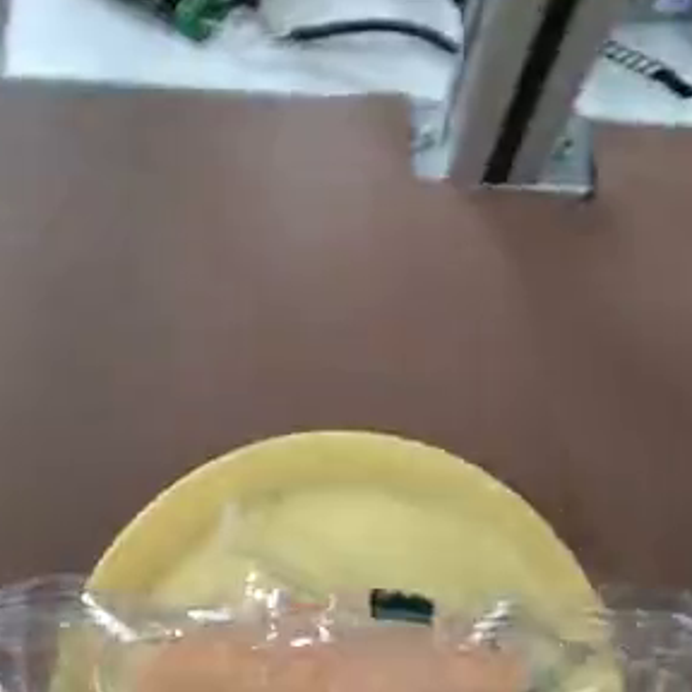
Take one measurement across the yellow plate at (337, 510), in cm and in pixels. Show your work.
Real span: about 14.1 cm
Opposite edges: (142, 511), (554, 534)
Apparent span = sqrt((554 - 142)^2 + (534 - 511)^2) = 413 px
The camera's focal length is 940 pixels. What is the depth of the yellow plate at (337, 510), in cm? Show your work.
Depth = focal length * real span / apparent span = 940 * 14.1 / 413 = 32.1 cm
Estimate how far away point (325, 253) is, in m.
0.37
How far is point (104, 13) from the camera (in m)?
0.41
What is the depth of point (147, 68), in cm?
40.0
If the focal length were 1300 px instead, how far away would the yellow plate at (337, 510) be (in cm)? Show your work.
Depth = focal length * real span / apparent span = 1300 * 14.1 / 413 = 44.4 cm
